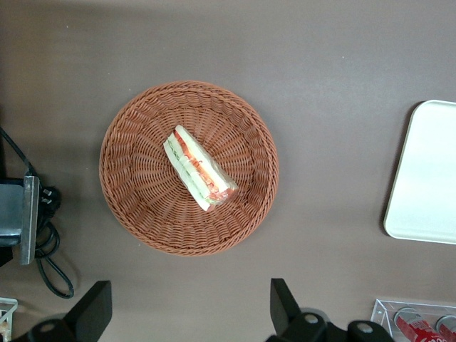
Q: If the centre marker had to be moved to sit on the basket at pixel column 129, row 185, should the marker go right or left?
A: Left
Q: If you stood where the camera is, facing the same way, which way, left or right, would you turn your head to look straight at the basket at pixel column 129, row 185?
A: Left
